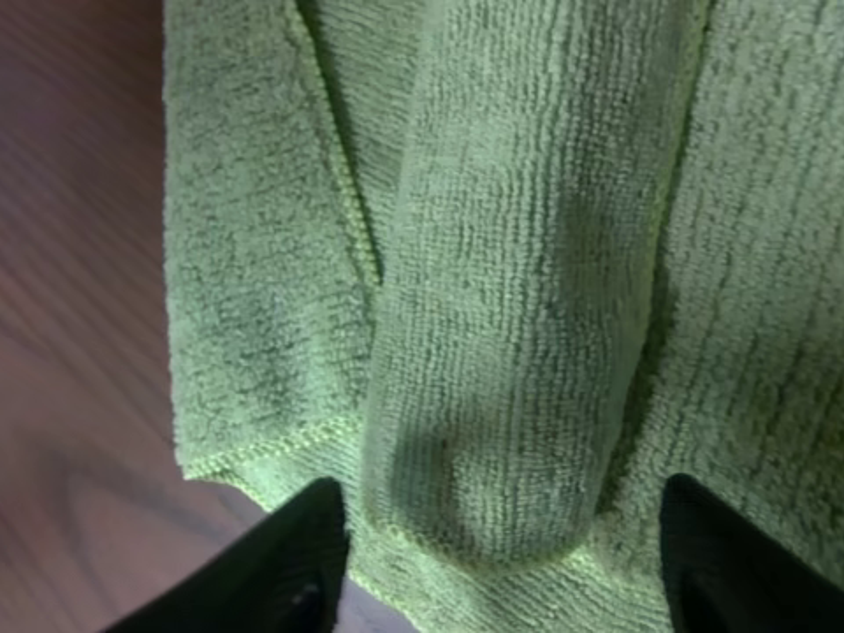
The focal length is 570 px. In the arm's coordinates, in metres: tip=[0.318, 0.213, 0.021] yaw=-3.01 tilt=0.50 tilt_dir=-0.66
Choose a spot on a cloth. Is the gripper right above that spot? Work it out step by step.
Cloth: at (602, 247)
Spot straight below the gripper: (503, 512)
Offset right in the image ~ 0.016 m
Offset up in the image ~ 0.045 m
Image right, in the arm's axes = (cos(yaw), sin(yaw)) = (cos(-3.01), sin(-3.01)) = (-0.991, -0.131)
Image up, in the arm's axes = (-sin(yaw), cos(yaw)) = (0.131, -0.991)
Move = offset right * image right + offset up * image up = 0.016 * (-0.991, -0.131) + 0.045 * (0.131, -0.991) = (-0.010, -0.047) m
New position = tip + move = (0.318, 0.213) + (-0.010, -0.047) = (0.308, 0.166) m
Length of the move = sqrt((-0.010)**2 + (-0.047)**2) = 0.048 m
Lined up (within 0.02 m)? 0.048 >= 0.02, so no
